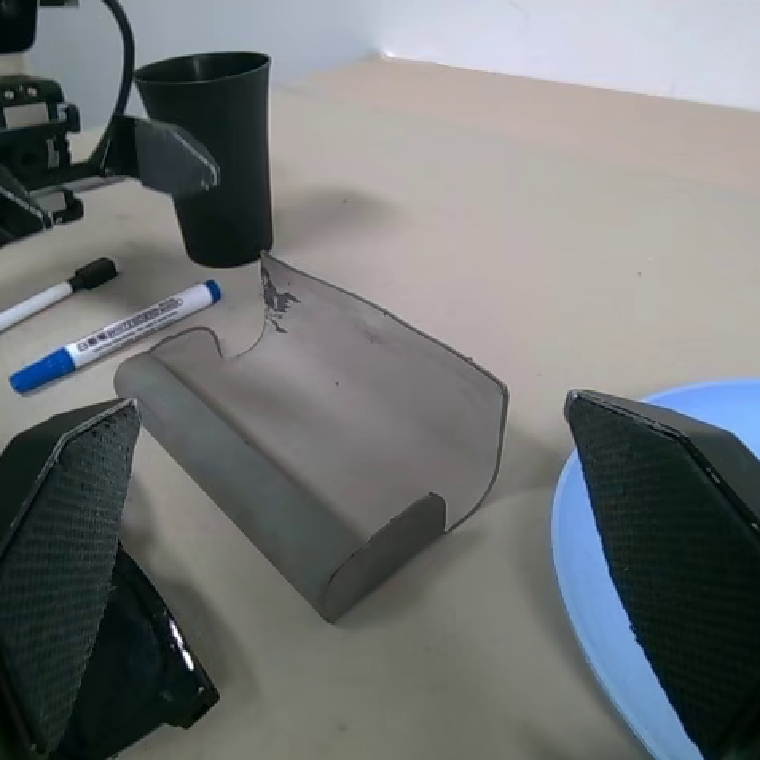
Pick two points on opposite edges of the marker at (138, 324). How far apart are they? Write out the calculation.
Actual size ≈ 12.1 cm
Opposite edges: (11, 386), (218, 287)
Apparent size = √((218 - 11)² + (386 - 287)²) = 229 px
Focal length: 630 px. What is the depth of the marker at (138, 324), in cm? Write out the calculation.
Depth = focal length × actual size / apparent size = 630 × 12.1 / 229 = 33.3 cm
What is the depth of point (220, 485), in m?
0.237
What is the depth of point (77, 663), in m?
0.076
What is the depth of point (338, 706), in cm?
17.5
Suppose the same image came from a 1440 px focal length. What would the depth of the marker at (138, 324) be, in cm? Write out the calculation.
Depth = focal length × actual size / apparent size = 1440 × 12.1 / 229 = 76.1 cm
